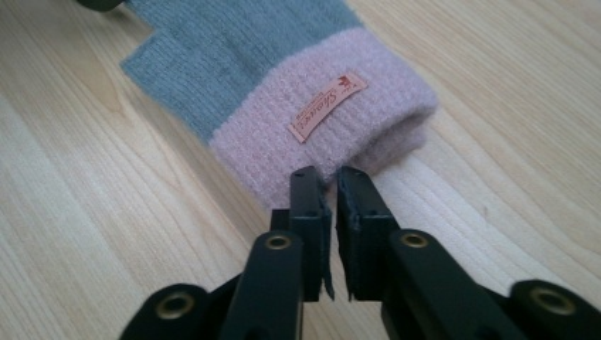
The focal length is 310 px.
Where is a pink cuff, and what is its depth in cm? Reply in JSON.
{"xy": [319, 121], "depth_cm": 9.2}
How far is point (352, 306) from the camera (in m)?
0.131
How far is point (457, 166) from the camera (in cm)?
15.2
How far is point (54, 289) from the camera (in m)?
0.127
